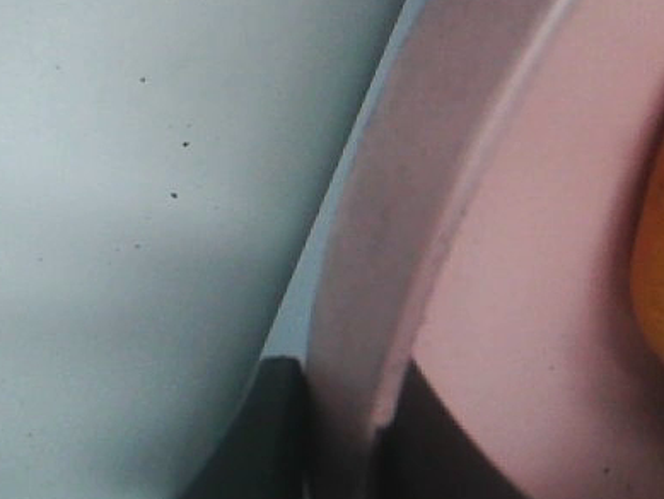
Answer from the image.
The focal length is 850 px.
**Question:** Find the depth of the plate near (540, 241).
**Answer:** 14.5 cm.

**Question:** What's the depth to the point at (193, 446)?
**Answer:** 24.5 cm.

**Question:** Which is further off, the point at (173, 171) or the point at (567, 376)?
**Answer:** The point at (173, 171).

